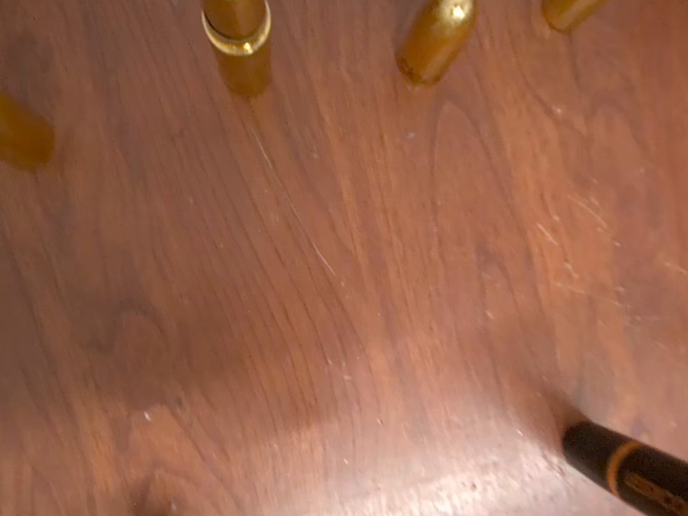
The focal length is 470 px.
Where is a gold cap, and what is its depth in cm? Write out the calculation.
Position in the image: (446, 20)
Endpoints: (415, 18), (462, 47)
Size in pixels = √((462 - 415)² + (47 - 18)²) = 55 px
Real size ≈ 1.8 cm
Depth = focal length × real size / size in pixels = 470 × 1.8 / 55 = 15.4 cm
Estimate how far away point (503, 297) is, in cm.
18.4
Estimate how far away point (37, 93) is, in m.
0.164
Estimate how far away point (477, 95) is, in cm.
18.0
